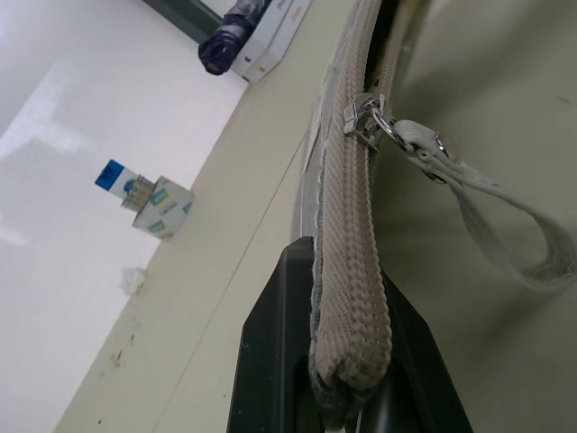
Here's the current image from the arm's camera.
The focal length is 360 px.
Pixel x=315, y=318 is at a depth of 62 mm.
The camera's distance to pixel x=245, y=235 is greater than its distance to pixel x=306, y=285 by 247 mm.
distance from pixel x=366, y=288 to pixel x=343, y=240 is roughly 9 mm
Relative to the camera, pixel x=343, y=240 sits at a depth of 64 mm.
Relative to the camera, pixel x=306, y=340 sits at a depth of 60 mm.
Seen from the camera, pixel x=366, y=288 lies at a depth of 60 mm.
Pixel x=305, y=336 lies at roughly 61 mm from the camera.
